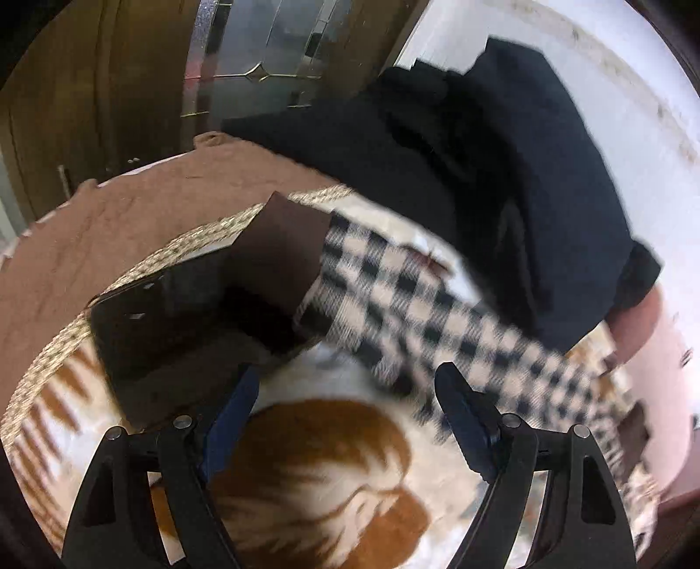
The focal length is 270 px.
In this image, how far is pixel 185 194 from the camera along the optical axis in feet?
0.508

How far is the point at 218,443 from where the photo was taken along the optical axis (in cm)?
6.8

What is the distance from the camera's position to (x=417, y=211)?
0.815 ft

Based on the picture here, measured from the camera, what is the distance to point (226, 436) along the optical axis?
73 mm

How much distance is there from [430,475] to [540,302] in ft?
0.541

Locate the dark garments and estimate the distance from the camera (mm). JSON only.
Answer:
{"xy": [502, 174], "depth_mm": 191}

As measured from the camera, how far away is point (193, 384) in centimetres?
10.3

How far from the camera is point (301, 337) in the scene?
13.7cm

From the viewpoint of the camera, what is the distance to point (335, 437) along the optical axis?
10.3 cm

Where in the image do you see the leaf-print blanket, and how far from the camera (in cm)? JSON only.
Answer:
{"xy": [314, 472], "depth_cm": 9.2}

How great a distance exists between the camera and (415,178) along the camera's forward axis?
247 mm

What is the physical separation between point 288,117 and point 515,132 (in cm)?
22.1

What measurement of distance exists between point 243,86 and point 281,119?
39.4 cm

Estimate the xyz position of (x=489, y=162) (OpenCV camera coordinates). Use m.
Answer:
(0.131, -0.122, 0.202)

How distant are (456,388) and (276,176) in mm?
203

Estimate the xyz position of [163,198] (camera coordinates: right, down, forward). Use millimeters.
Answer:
(-127, -66, 145)

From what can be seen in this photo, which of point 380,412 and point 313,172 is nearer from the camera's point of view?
point 380,412

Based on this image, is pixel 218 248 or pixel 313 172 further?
pixel 313 172

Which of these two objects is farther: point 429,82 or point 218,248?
point 429,82
